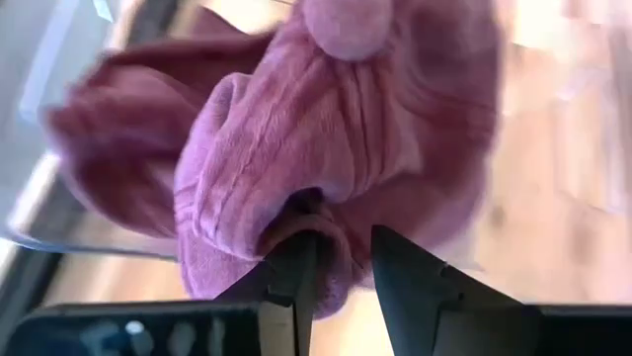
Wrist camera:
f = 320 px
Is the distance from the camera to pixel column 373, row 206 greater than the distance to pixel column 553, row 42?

No.

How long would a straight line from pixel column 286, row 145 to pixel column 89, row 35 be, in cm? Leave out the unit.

23.2

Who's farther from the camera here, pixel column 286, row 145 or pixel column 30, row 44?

pixel column 30, row 44

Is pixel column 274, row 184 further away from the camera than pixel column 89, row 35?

No.

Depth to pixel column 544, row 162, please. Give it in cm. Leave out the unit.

25.0

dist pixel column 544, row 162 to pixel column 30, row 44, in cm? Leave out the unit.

39.3

